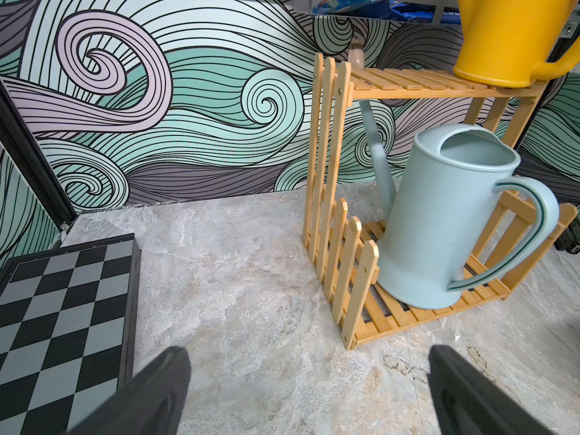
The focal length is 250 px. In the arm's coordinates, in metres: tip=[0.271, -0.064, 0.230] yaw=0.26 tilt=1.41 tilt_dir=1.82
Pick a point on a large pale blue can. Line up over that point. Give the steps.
Large pale blue can: at (442, 221)
Going straight down, the gripper lands: below the image
Offset right in the image ≈ 0.165 m
Offset up in the image ≈ 0.187 m
Image right, in the arm's axes = (cos(yaw), sin(yaw)) = (cos(0.26), sin(0.26)) = (0.966, 0.257)
Image up, in the arm's axes = (-sin(yaw), cos(yaw)) = (-0.257, 0.966)
Move = offset right × image right + offset up × image up = 0.165 × (0.966, 0.257) + 0.187 × (-0.257, 0.966) = (0.111, 0.223) m
New position = tip + move = (0.271, -0.064) + (0.111, 0.223) = (0.382, 0.159) m
Distance to move = √(0.111² + 0.223²) = 0.249 m
Already lined up (within 0.02 m)? 0.249 ≥ 0.02, so no
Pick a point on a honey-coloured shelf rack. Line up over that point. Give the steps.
Honey-coloured shelf rack: at (411, 84)
Going straight down, the gripper lands: below the image
Offset right in the image ≈ 0.114 m
Offset up in the image ≈ 0.257 m
Image right, in the arm's axes = (cos(yaw), sin(yaw)) = (cos(0.26), sin(0.26)) = (0.966, 0.257)
Image up, in the arm's axes = (-sin(yaw), cos(yaw)) = (-0.257, 0.966)
Move = offset right × image right + offset up × image up = 0.114 × (0.966, 0.257) + 0.257 × (-0.257, 0.966) = (0.044, 0.278) m
New position = tip + move = (0.271, -0.064) + (0.044, 0.278) = (0.315, 0.214) m
Distance to move = √(0.044² + 0.278²) = 0.281 m
Already lined up (within 0.02 m)? 0.281 ≥ 0.02, so no
